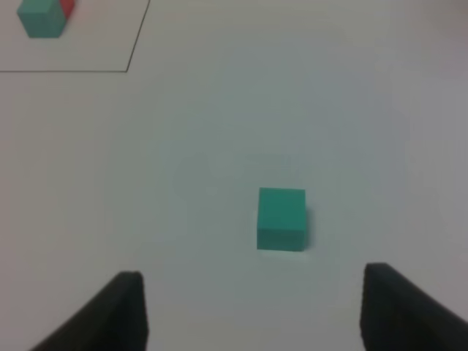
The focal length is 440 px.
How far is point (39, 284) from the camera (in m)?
0.38
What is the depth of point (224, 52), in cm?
55.7
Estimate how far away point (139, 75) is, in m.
0.54
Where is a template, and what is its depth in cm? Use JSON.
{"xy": [95, 44], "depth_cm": 57.2}
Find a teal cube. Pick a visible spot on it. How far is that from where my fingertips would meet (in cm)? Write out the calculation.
Where the fingertips would meet: pixel (244, 287), depth ≈ 12.0 cm
Teal cube: pixel (281, 220), depth ≈ 36.8 cm
Ahead = object depth − fingertip depth = 36.8 − 12.0 = 24.8 cm
Right of the fingertips ≈ 3.6 cm
Down from the fingertips ≈ 0.7 cm
Total distance = √(ahead² + right² + down²) = √(24.8² + 3.6² + 0.7²) = 25.1 cm
